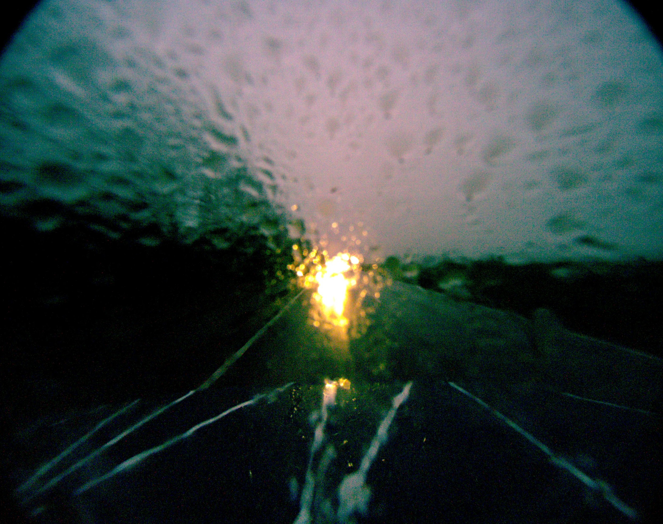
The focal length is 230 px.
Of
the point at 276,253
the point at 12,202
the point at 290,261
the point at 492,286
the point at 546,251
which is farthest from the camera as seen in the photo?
the point at 290,261

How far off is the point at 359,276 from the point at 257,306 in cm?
1634

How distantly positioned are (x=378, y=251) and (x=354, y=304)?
22.6ft

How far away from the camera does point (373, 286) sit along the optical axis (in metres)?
15.3

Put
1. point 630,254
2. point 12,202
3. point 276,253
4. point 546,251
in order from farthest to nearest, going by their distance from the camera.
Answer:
1. point 276,253
2. point 12,202
3. point 546,251
4. point 630,254

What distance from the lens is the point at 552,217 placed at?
188cm

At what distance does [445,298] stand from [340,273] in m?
19.7

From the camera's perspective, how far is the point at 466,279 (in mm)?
31627

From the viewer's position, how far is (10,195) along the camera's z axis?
8.33 meters

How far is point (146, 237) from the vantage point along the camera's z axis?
12017 millimetres

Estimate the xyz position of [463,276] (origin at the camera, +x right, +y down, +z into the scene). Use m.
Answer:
(19.89, 1.89, 35.52)

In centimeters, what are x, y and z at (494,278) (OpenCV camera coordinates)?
(2267, 192, 3261)

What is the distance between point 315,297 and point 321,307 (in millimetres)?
2741

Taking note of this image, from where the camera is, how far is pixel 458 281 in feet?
96.9

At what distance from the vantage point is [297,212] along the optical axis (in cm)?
4226

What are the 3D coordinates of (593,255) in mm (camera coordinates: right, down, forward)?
(2128, -73, 1903)

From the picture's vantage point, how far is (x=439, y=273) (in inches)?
1815

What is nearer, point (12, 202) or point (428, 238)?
point (428, 238)

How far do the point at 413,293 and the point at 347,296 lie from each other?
377 cm

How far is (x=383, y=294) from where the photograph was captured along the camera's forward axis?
1143 cm

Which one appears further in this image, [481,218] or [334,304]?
[334,304]

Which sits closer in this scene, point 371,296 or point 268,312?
point 268,312

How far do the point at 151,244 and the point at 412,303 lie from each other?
13.2 metres
